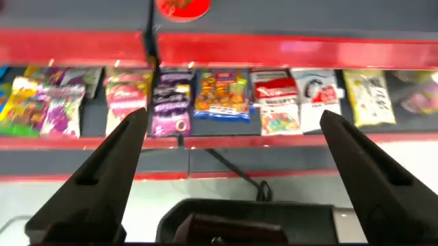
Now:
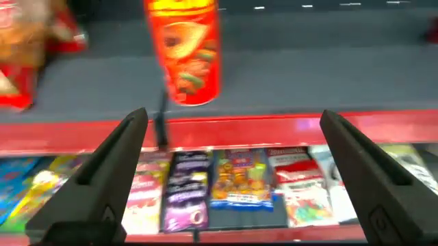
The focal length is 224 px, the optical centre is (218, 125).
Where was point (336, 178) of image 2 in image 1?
[309, 96]
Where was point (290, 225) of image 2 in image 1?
[262, 134]
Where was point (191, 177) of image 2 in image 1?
[175, 89]
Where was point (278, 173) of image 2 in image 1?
[257, 89]
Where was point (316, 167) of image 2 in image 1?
[293, 84]
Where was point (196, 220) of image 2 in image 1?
[180, 127]
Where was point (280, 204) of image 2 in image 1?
[256, 116]
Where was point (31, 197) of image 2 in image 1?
[13, 102]
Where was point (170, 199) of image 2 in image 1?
[156, 109]
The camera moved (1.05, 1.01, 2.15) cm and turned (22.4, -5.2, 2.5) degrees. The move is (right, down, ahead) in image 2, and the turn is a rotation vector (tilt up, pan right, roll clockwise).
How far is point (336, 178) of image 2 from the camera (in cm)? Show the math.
Match in image 1: (309, 96)
Lens distortion: small
With the camera's turn undone = (309, 96) rotated by (-22.4, 5.2, -2.5) degrees = (337, 181)
Shift in y = 181 - 178 = 3 px, too small to triangulate
Depth by eye ≈ 59.5 cm
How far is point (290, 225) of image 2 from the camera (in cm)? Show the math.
Match in image 1: (262, 134)
Lens distortion: small
With the camera's turn undone = (262, 134) rotated by (-22.4, 5.2, -2.5) degrees = (292, 227)
Shift in x = 292 - 290 = 2 px, too small to triangulate
Depth by eye ≈ 55.3 cm
